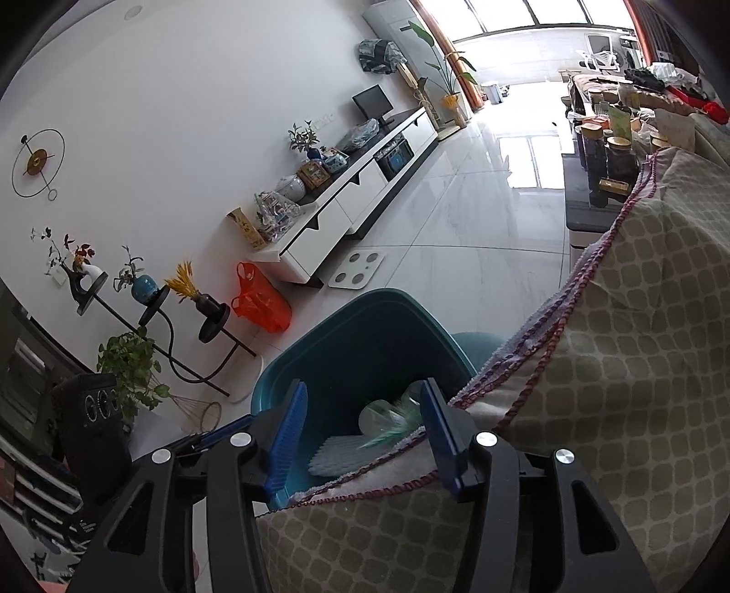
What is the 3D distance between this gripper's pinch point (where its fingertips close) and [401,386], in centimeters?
24.3

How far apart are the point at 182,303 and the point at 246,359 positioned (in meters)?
0.495

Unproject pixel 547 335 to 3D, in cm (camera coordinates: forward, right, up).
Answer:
(9.5, 7.6, -0.9)

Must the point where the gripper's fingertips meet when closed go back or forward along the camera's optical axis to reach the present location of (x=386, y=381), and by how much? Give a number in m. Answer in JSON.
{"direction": "forward", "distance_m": 0.224}

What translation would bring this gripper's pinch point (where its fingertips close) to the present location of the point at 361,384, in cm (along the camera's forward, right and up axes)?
(21.8, 0.0, -5.2)

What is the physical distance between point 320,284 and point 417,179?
3.646 feet

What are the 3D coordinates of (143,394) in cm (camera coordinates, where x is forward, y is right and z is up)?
(98.9, -101.6, -37.6)

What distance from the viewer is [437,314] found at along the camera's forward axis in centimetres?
105.7

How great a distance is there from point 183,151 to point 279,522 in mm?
1762

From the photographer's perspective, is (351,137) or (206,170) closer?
(206,170)

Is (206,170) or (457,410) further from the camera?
(206,170)

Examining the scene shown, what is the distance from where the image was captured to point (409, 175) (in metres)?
1.956

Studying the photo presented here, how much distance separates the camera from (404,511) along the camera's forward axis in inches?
3.45

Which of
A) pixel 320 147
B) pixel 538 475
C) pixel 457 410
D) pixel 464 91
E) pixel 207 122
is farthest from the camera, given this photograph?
pixel 464 91

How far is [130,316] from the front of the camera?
3.545 ft

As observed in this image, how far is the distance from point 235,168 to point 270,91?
2.180ft

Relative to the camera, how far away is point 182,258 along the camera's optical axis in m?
1.293

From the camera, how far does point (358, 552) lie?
3.21 inches

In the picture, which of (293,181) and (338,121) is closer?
(293,181)

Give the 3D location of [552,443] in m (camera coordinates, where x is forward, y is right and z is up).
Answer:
(0.075, 0.068, -0.046)

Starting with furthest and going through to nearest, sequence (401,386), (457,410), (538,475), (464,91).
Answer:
(464,91), (401,386), (457,410), (538,475)

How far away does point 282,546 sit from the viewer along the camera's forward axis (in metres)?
0.095

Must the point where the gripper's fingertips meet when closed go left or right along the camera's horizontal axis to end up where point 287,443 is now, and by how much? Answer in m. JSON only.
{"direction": "left", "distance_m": 0.026}

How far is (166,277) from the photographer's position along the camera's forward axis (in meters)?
1.245

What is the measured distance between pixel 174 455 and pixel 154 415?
1602 millimetres

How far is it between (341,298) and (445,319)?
0.590 meters

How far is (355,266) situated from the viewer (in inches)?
60.81
